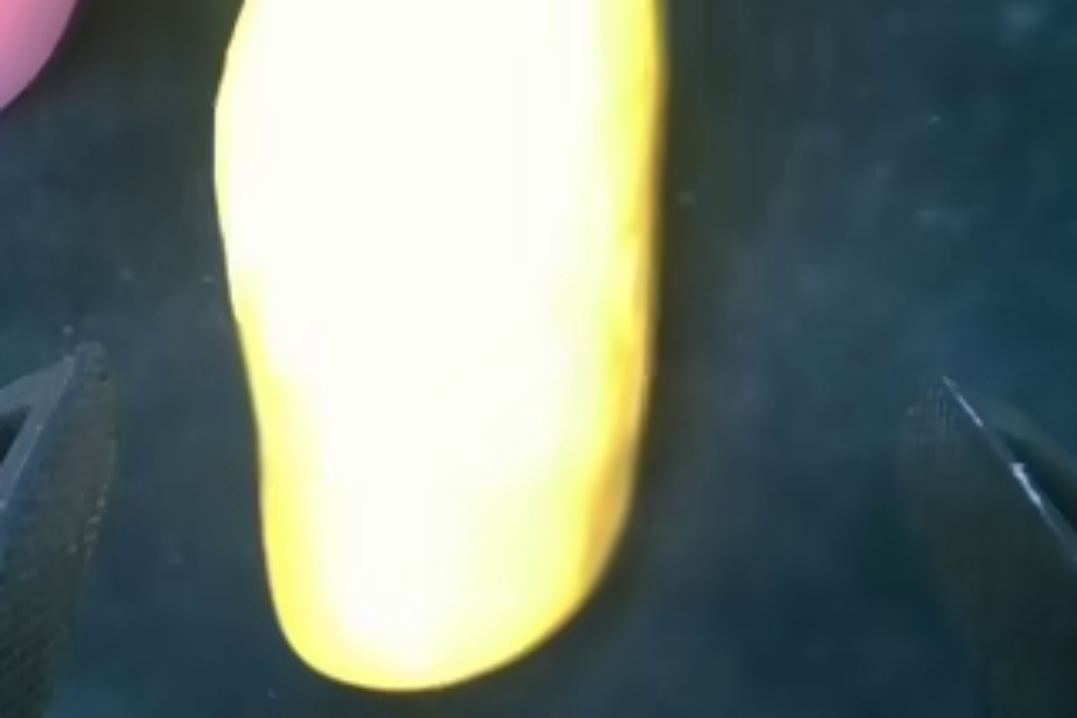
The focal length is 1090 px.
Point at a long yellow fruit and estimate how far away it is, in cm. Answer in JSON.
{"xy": [441, 85], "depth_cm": 12.0}
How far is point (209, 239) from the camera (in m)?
0.173
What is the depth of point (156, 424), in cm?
18.4
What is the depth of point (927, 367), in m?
0.174
